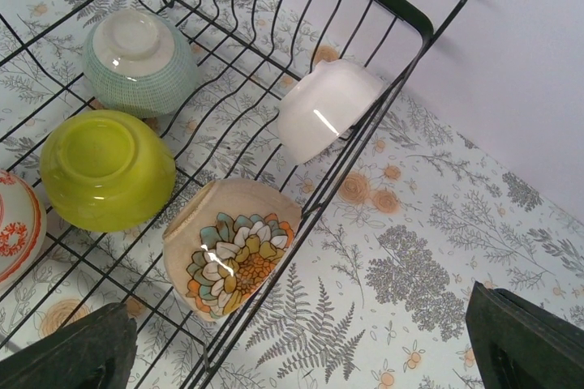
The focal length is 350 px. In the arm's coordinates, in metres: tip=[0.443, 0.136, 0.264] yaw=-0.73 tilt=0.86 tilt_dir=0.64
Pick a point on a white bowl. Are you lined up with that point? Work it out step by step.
White bowl: at (333, 95)
Going straight down, the gripper lands at: (243, 334)
Offset right in the picture ≈ 0.056 m
Offset up in the picture ≈ 0.184 m
Picture right, in the arm's axes = (cos(yaw), sin(yaw)) = (cos(-0.73), sin(-0.73)) = (0.745, -0.667)
Picture up, in the arm's axes = (-sin(yaw), cos(yaw)) = (0.667, 0.745)
Move = offset right × picture right + offset up × picture up = 0.056 × (0.745, -0.667) + 0.184 × (0.667, 0.745) = (0.164, 0.100) m
Target = tip + move = (0.443, 0.136) + (0.164, 0.100) = (0.607, 0.236) m
Length of the move = √(0.164² + 0.100²) = 0.192 m
Lined up (within 0.02 m)? 0.192 ≥ 0.02, so no
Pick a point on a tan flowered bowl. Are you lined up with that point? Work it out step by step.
Tan flowered bowl: at (228, 235)
Going straight down, the gripper lands at: (243, 334)
Offset right in the picture ≈ -0.021 m
Offset up in the picture ≈ 0.058 m
Picture right, in the arm's axes = (cos(yaw), sin(yaw)) = (cos(-0.73), sin(-0.73)) = (0.745, -0.667)
Picture up, in the arm's axes = (-sin(yaw), cos(yaw)) = (0.667, 0.745)
Move = offset right × picture right + offset up × picture up = -0.021 × (0.745, -0.667) + 0.058 × (0.667, 0.745) = (0.023, 0.057) m
Target = tip + move = (0.443, 0.136) + (0.023, 0.057) = (0.466, 0.193) m
Length of the move = √(0.023² + 0.057²) = 0.061 m
Lined up (within 0.02 m)? 0.061 ≥ 0.02, so no
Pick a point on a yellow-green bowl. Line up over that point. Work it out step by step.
Yellow-green bowl: at (106, 162)
Going straight down, the gripper lands at: (243, 334)
Offset right in the picture ≈ -0.124 m
Offset up in the picture ≈ 0.128 m
Picture right, in the arm's axes = (cos(yaw), sin(yaw)) = (cos(-0.73), sin(-0.73)) = (0.745, -0.667)
Picture up, in the arm's axes = (-sin(yaw), cos(yaw)) = (0.667, 0.745)
Move = offset right × picture right + offset up × picture up = -0.124 × (0.745, -0.667) + 0.128 × (0.667, 0.745) = (-0.007, 0.178) m
Target = tip + move = (0.443, 0.136) + (-0.007, 0.178) = (0.436, 0.314) m
Length of the move = √((-0.007)² + 0.178²) = 0.178 m
Lined up already (within 0.02 m)? 0.178 ≥ 0.02, so no
